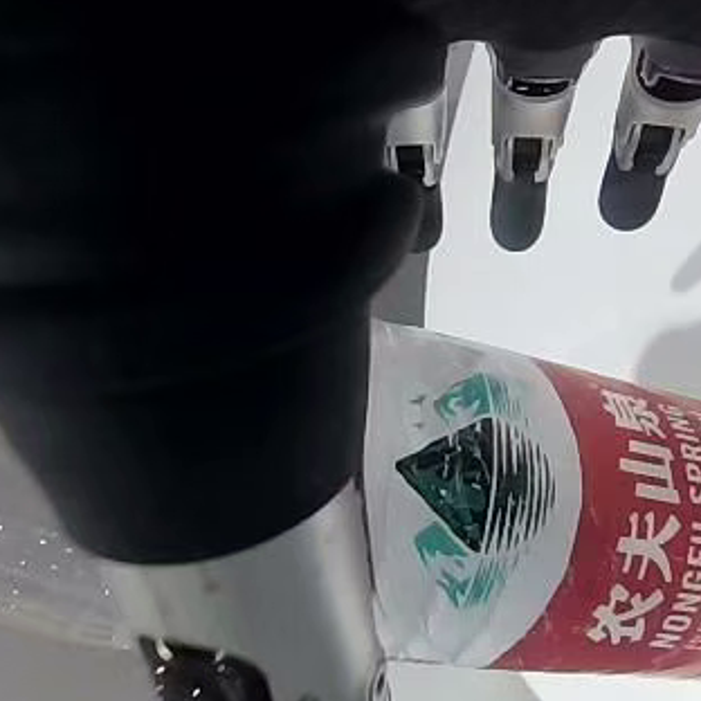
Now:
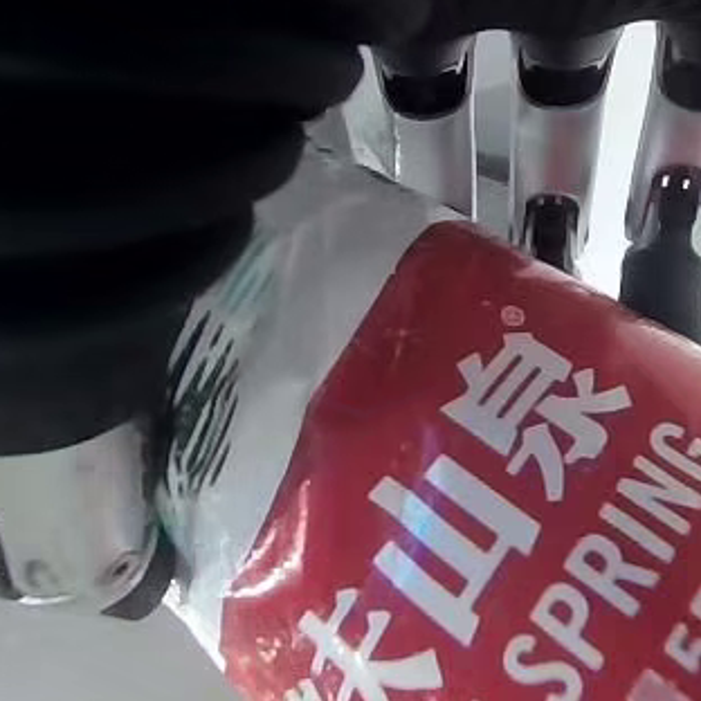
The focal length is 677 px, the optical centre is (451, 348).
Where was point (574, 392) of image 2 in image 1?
moved
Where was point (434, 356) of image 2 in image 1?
moved
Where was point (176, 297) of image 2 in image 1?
on the gripper
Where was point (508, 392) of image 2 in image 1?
moved
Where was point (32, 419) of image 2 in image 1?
on the gripper
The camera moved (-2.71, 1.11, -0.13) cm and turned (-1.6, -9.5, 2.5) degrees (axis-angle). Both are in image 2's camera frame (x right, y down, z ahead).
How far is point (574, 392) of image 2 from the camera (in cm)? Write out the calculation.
Match in image 1: it moved, so can't triangulate
Depth ≈ 7.6 cm
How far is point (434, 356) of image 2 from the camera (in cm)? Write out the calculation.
Match in image 1: it moved, so can't triangulate
Depth ≈ 7.9 cm
